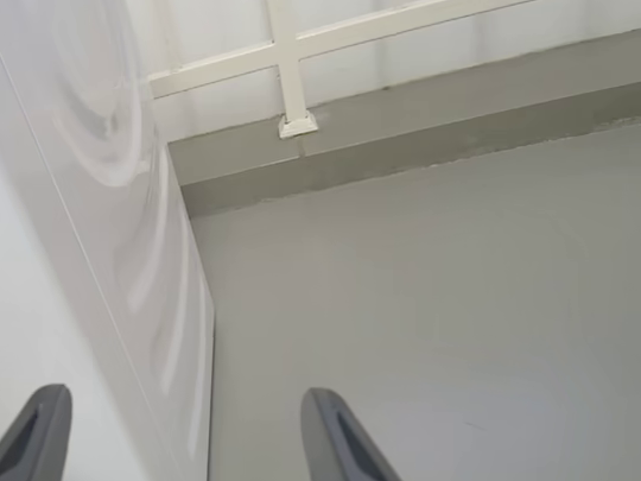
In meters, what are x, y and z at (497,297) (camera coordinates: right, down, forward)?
(0.212, 0.073, 0.796)

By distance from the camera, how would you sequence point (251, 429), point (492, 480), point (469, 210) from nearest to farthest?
point (492, 480)
point (251, 429)
point (469, 210)

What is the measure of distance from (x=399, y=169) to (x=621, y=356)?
529 mm

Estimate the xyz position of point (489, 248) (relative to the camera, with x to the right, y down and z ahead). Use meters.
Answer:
(0.224, 0.015, 0.888)

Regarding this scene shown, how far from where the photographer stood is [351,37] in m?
1.132

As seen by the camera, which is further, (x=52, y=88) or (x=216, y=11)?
(x=216, y=11)

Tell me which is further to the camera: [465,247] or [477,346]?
[465,247]

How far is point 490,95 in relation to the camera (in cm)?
117.6

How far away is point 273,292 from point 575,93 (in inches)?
23.94

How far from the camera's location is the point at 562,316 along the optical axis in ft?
2.458

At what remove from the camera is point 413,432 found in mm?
626

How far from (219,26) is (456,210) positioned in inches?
21.04

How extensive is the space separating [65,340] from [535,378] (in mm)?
508

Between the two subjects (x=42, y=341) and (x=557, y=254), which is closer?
(x=42, y=341)

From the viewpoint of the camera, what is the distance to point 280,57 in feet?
3.645

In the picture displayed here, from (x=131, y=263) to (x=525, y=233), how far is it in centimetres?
61.5

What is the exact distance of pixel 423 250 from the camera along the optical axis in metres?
0.907

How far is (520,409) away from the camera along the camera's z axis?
63.8cm

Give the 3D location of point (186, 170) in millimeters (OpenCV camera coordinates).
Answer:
(-247, -133, 1116)

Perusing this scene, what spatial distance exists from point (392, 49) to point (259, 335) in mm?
730

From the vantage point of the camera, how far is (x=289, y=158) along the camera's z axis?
1.094m

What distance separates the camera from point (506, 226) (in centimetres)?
92.9

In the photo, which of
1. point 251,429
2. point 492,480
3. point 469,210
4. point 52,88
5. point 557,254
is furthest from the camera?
point 469,210
